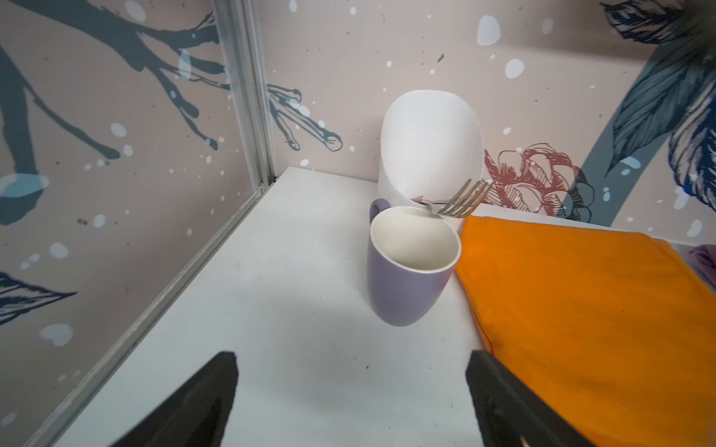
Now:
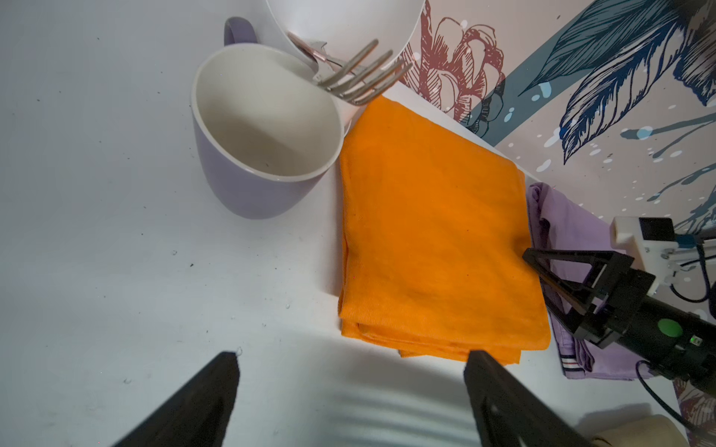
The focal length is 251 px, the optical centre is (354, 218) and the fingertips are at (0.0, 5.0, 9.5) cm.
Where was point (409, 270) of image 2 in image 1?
[567, 358]
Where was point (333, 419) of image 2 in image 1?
out of view
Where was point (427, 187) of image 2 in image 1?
[549, 275]
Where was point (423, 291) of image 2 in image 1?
[597, 381]
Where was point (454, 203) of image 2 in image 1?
[589, 285]
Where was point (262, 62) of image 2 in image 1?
[397, 216]
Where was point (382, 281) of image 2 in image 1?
[539, 366]
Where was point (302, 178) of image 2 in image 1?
[440, 270]
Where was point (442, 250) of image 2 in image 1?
[601, 335]
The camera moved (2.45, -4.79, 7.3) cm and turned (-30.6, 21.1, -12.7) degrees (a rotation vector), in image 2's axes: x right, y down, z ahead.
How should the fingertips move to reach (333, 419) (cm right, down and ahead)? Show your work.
Same point in image 1: out of view, so can't triangulate
Estimated depth ≈ 20.2 cm
Right of the camera ≈ -1.7 cm
Down from the camera ≈ 15.2 cm
Offset = (right, down, depth) - fingertips = (-1.7, 15.2, 20.2) - (0.0, 5.0, 9.5) = (-1.7, 10.2, 10.7) cm
Between the fingers? no
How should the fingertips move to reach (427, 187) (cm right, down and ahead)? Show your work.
Same point in image 1: (549, 275)
Lens distortion: small, but non-square pixels can throw off triangulation
Estimated depth ≈ 29.8 cm
Right of the camera ≈ 8.7 cm
Down from the camera ≈ -3.5 cm
Offset = (right, down, depth) - fingertips = (8.7, -3.5, 29.8) - (0.0, 5.0, 9.5) = (8.7, -8.5, 20.3) cm
Between the fingers? no
